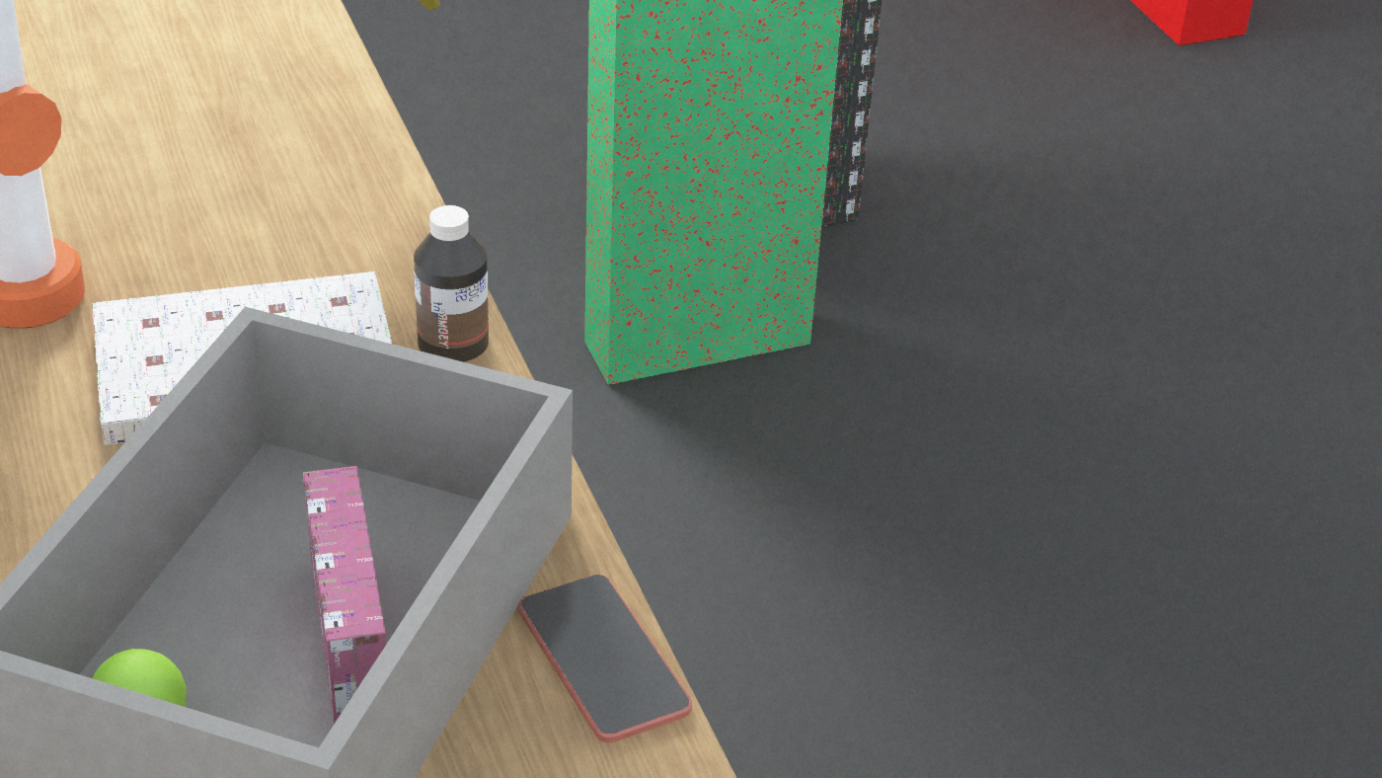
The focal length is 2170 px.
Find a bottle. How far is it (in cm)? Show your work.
Pixel: (451, 288)
Edges: (415, 284), (487, 283)
Apparent span = √((487 − 415)² + (284 − 283)²) = 72 px
True span ≈ 5.7 cm
Distance from the camera = focal length × true span / apparent span = 2170 × 5.7 / 72 = 171.8 cm
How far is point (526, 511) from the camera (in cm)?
150.7
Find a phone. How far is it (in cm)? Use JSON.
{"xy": [604, 658], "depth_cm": 149.2}
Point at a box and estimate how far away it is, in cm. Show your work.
Pixel: (344, 581)
Edges: (316, 598), (377, 590)
Apparent span = √((377 − 316)² + (598 − 590)²) = 62 px
True span ≈ 4.0 cm
Distance from the camera = focal length × true span / apparent span = 2170 × 4.0 / 62 = 140.0 cm
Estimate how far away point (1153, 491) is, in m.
2.81
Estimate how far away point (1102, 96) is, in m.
3.58
